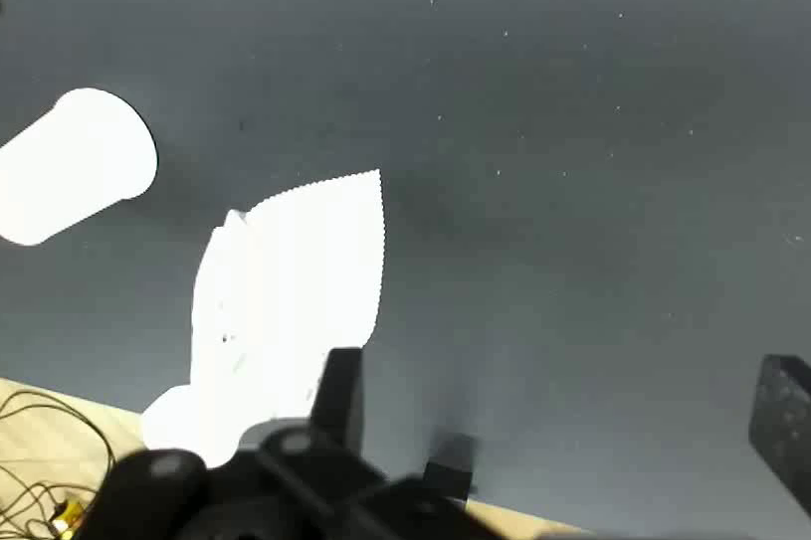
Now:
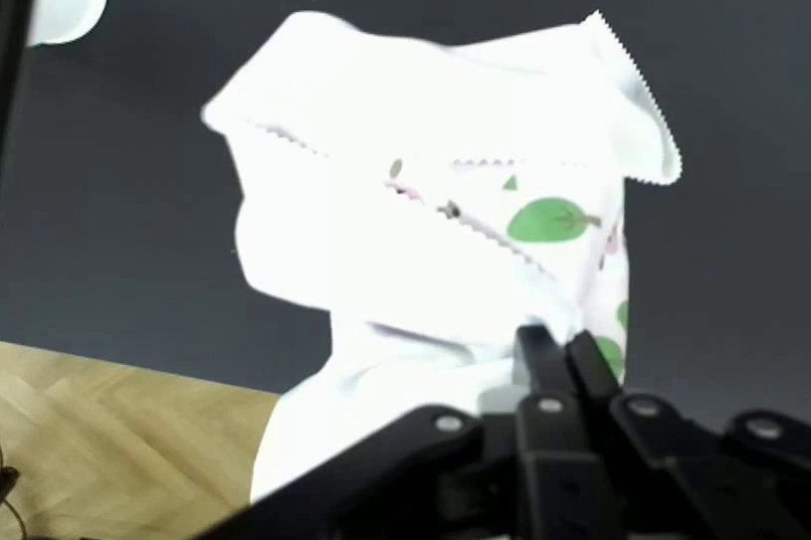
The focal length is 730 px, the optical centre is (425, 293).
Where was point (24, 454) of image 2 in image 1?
hidden
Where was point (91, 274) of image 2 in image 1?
[154, 356]
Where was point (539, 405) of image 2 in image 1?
on the gripper
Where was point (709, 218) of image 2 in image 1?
[623, 336]
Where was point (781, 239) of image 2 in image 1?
[687, 355]
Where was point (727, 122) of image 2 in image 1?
[626, 265]
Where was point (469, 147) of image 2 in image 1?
[283, 368]
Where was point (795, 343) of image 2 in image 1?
[715, 439]
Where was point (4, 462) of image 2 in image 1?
hidden
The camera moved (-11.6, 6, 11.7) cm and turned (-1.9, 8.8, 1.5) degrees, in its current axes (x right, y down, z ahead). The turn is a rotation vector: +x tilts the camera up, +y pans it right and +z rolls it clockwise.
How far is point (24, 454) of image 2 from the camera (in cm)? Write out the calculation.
In image 1: hidden, so can't triangulate
Depth by eye ≈ 180.4 cm
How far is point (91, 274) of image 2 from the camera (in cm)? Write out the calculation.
In image 1: (154, 356)
Lens distortion: small
Without the rotation = (154, 356) rotated by (1.9, -8.8, -1.5) degrees = (20, 344)
Disparity in x = 20 − 91 = -71 px
Pixels from centre = 20 − 425 = -405 px
Depth = (focal length × move right − pixels from centre × move ahead) / disparity = (730 × (-11.6) − (-405) × 11.7) / (-71) = (-8468 − (-4738.5)) / (-71) = -3729.5 / (-71) = 52.5 cm
